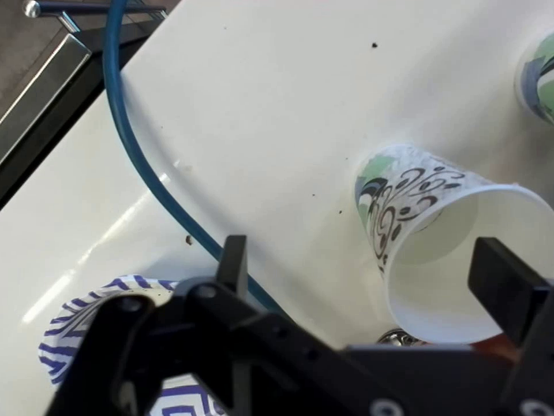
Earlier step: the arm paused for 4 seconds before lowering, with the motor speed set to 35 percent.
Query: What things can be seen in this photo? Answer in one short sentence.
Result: Two patterned cups, a blue hose or cable, a striped bowl-like item and a black gripper are seen over a glossy white surface.
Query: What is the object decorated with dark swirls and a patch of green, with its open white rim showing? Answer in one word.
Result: Cup
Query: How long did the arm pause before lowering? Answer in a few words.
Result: 4 seconds
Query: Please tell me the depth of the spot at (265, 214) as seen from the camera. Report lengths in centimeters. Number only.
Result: 30.2
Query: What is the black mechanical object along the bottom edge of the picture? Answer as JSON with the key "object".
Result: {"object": "gripper"}
